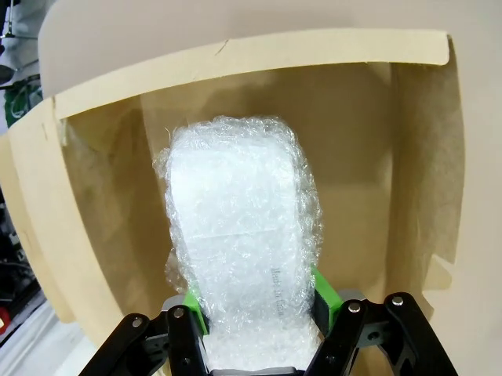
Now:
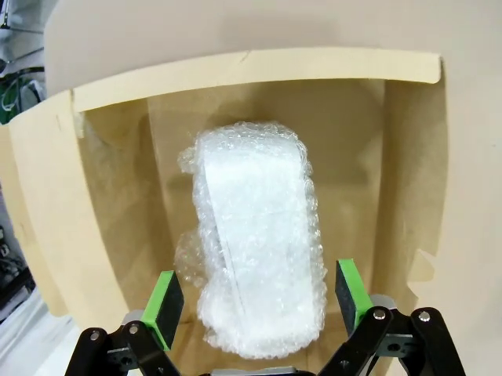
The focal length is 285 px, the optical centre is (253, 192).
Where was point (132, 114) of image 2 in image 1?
[122, 116]
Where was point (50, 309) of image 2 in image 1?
[59, 316]
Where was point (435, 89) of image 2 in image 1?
[446, 73]
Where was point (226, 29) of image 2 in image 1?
[217, 22]
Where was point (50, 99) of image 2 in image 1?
[36, 108]
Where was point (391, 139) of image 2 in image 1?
[402, 132]
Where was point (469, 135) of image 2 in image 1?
[486, 126]
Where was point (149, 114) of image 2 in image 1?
[143, 114]
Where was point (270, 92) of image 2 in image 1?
[267, 86]
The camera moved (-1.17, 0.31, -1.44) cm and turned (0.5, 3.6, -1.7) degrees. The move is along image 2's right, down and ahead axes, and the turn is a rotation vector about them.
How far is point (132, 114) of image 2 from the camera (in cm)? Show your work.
Same point in image 1: (122, 116)
Lens distortion: too large to triangulate
Depth ≈ 18.5 cm
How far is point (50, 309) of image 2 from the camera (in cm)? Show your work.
Same point in image 1: (59, 316)
Lens distortion: too large to triangulate
Depth ≈ 26.6 cm
